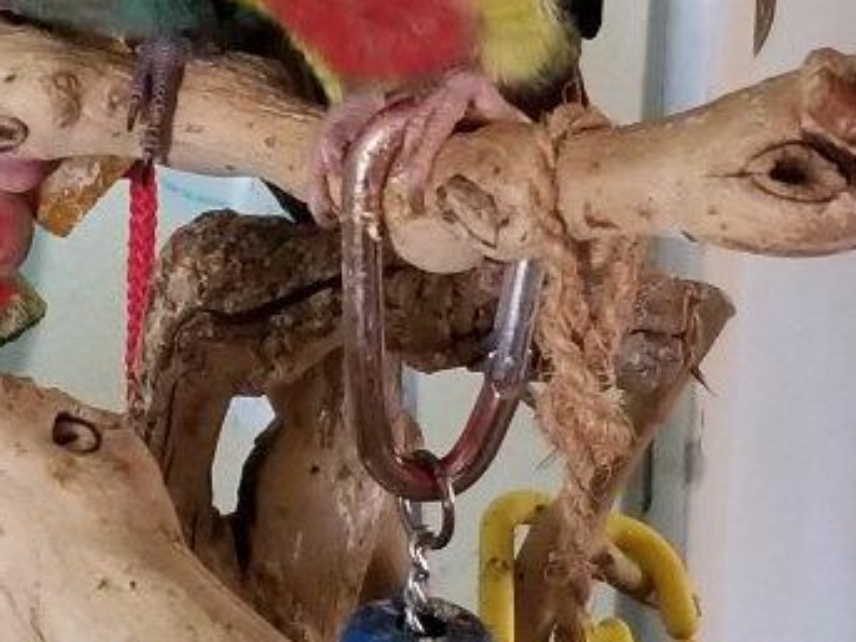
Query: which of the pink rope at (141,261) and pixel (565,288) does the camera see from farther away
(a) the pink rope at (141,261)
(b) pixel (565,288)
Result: a
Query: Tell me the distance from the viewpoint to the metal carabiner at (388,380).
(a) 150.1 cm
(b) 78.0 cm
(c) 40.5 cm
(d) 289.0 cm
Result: c
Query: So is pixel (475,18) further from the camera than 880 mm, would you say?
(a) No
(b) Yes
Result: a
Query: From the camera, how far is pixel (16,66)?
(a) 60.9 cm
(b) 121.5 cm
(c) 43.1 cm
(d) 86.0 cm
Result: c
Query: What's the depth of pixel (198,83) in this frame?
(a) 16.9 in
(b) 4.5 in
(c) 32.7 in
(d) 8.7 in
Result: a
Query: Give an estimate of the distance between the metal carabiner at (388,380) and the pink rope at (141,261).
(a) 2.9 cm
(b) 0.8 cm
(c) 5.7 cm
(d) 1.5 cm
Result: c
